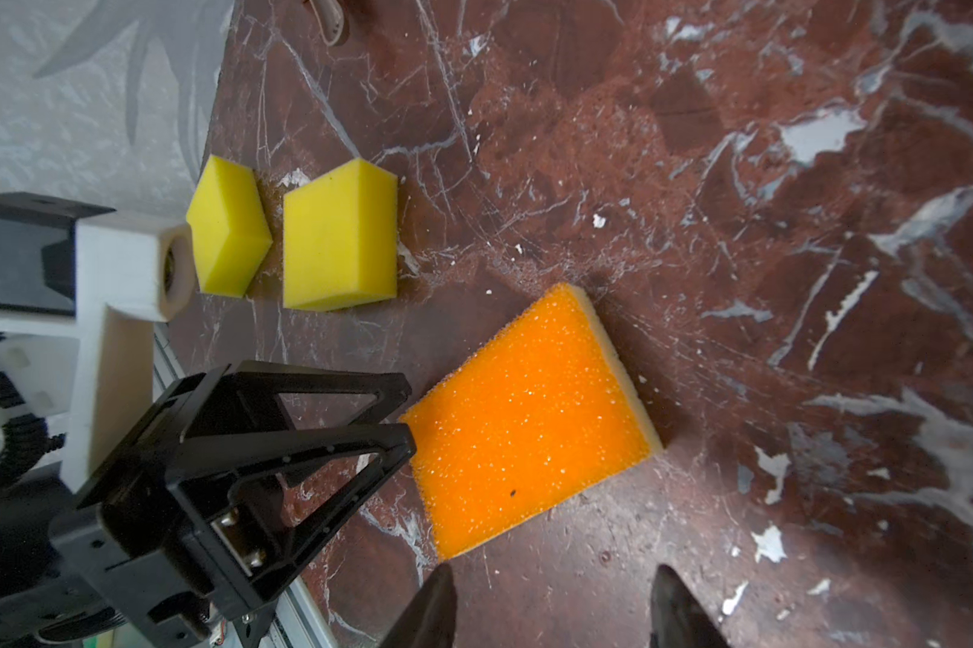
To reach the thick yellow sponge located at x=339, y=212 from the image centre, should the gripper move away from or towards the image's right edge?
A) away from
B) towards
A)
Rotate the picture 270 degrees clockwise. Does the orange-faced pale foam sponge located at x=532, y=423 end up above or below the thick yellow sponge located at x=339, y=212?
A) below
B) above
B)
